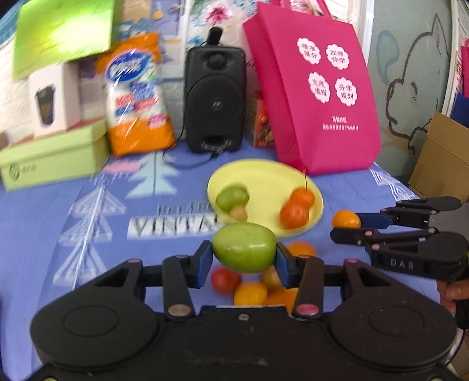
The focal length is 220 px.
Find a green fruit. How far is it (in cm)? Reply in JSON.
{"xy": [244, 248], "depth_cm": 13.1}
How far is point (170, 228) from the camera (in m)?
0.282
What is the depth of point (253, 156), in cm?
46.8
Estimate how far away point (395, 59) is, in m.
0.586
